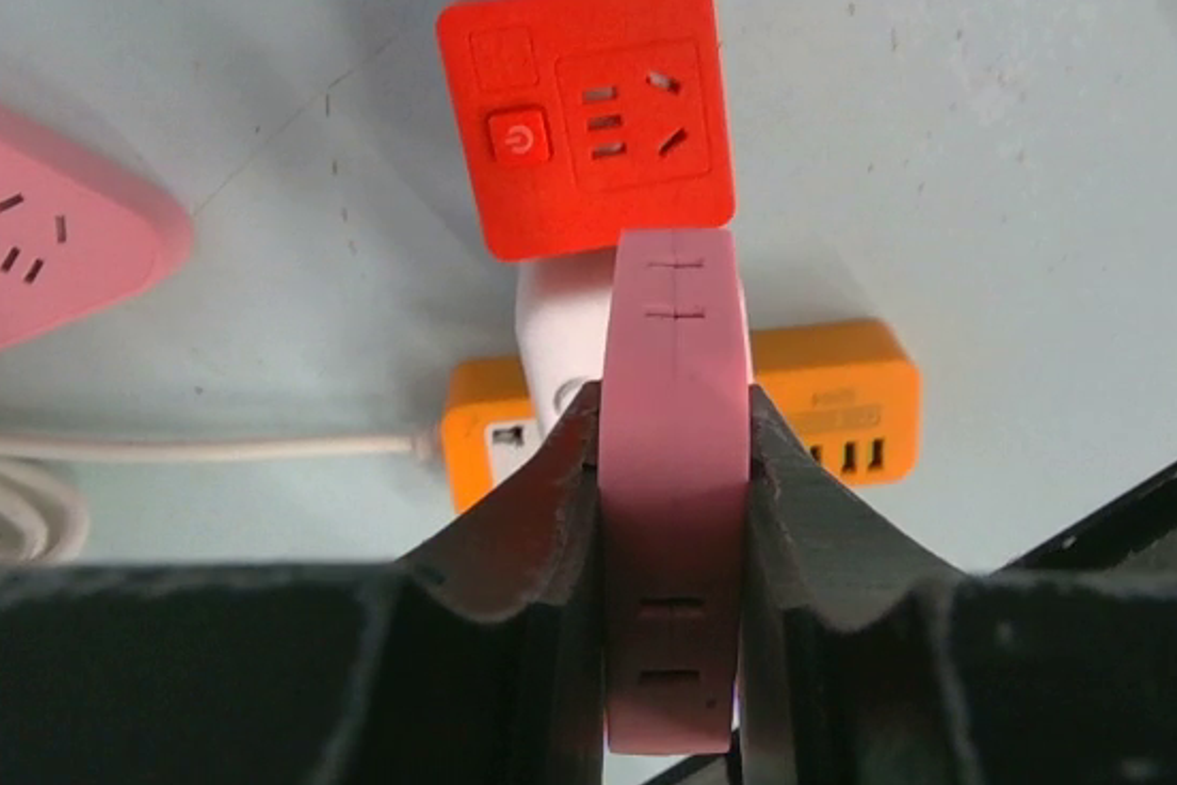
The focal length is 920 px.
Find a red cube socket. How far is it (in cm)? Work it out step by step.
Position in the image: (581, 54)
Endpoints: (456, 123), (722, 84)
Span in the image = sqrt((722 - 456)**2 + (123 - 84)**2) = 269 px
True span ~ 5.9 cm
Distance from the camera = focal length * true span / span in the image = 920 * 5.9 / 269 = 20.2 cm
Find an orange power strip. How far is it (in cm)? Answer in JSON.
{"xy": [832, 370], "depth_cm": 30.2}
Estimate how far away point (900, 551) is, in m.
0.080
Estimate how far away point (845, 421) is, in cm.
31.0
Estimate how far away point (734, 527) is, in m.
0.102
